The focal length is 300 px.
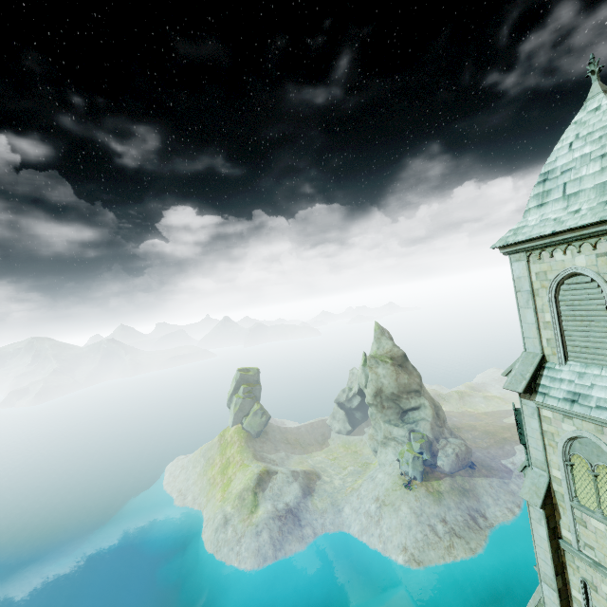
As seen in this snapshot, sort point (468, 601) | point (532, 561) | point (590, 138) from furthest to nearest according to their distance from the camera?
point (532, 561) → point (468, 601) → point (590, 138)

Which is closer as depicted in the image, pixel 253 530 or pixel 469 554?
pixel 469 554

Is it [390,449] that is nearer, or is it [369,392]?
[390,449]

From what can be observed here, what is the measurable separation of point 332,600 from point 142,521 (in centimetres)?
4958

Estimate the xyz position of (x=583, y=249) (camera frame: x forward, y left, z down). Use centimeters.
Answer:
(1084, -1001, -191)

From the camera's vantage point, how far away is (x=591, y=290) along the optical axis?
1088 cm

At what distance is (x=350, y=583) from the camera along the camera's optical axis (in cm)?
4666

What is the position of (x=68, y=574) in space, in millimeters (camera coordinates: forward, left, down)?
(61469, 47542, 54842)

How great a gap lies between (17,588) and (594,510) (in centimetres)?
9757

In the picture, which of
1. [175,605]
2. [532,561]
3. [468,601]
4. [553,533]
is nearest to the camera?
[553,533]

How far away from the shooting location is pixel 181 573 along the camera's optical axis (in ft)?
182

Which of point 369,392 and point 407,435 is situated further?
point 369,392

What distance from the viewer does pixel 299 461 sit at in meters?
75.0

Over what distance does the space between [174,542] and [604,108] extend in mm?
86240

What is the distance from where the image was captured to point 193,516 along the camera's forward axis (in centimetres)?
6688

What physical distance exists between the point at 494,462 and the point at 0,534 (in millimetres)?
121782

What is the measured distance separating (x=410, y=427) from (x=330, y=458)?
23.2 metres

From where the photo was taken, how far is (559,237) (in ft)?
37.2

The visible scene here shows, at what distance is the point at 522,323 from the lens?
13.5 metres

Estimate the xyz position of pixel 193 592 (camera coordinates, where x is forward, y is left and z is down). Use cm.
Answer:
(5088, 1852, 4841)

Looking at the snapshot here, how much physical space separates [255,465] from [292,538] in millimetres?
16681

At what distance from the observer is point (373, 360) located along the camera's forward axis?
225 feet

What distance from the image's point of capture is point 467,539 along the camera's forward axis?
155 feet
